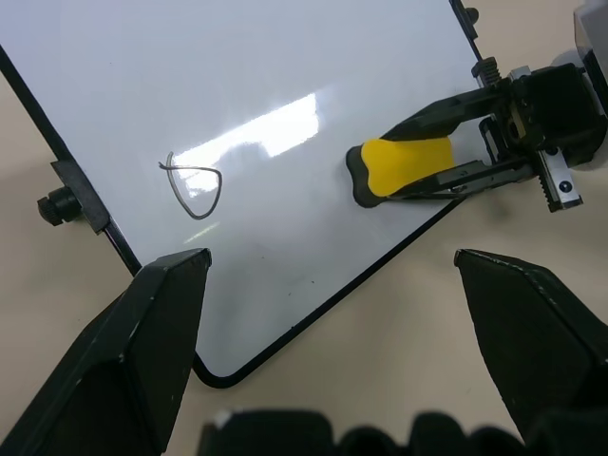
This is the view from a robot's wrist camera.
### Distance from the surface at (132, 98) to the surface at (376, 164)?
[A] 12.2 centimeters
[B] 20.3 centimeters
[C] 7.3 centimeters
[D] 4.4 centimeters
A

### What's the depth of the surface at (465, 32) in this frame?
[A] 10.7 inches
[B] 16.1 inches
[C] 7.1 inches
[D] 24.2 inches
A

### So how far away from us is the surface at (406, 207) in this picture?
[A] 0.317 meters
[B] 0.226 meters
B

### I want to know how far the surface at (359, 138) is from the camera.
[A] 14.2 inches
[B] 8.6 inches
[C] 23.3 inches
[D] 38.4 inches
B

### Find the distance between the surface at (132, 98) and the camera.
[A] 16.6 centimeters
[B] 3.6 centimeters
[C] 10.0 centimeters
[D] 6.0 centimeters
A

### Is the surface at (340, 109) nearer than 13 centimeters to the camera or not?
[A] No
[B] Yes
A

